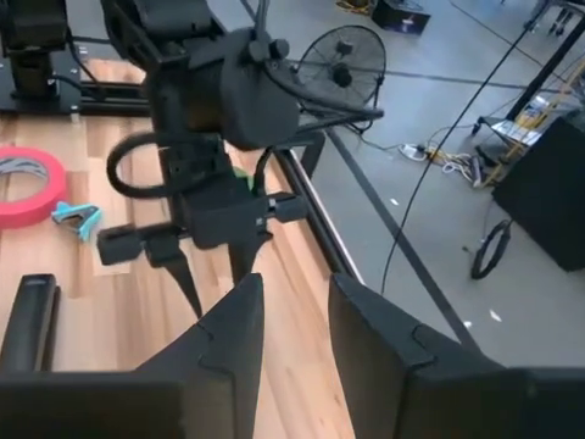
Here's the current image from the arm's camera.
Tell me the distance from the viewpoint to the table near (296, 306). In meters, please. Return JSON. -> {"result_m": 0.48}
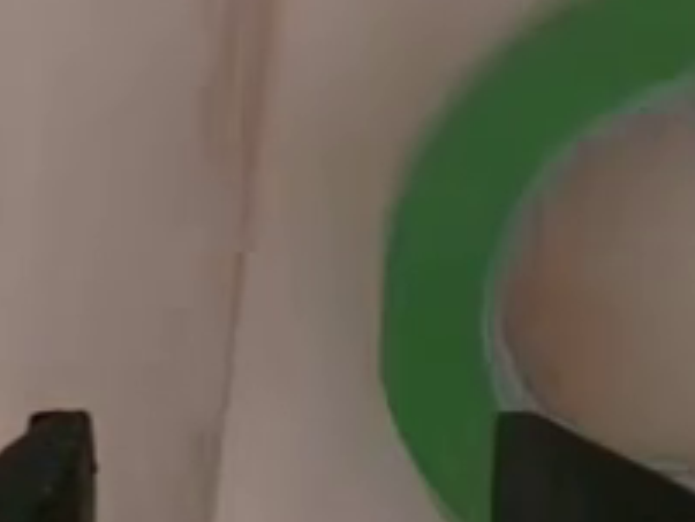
Tell me the distance from the viewpoint to the surface at (413, 395). In meters, please. Return JSON. -> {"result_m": 0.21}
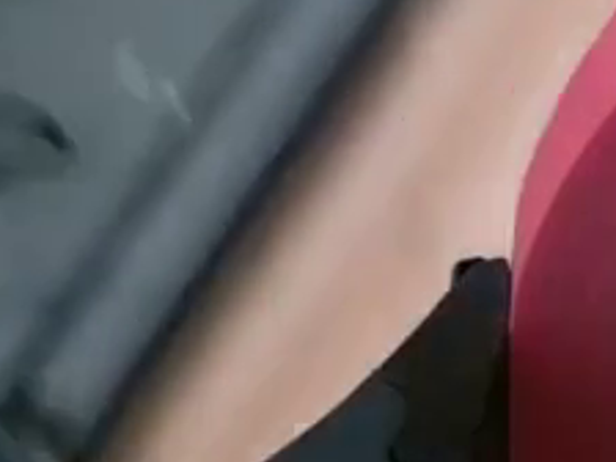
Tell me the distance from the viewpoint to the surface at (61, 28). In meters, please. Return JSON. -> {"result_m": 2.07}
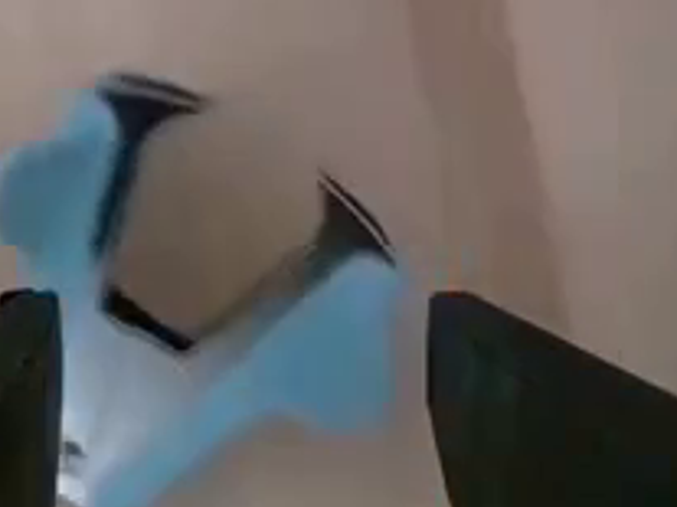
Tell me the distance from the viewpoint to the staple remover near (155, 410). In meters, please. Return JSON. -> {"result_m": 0.13}
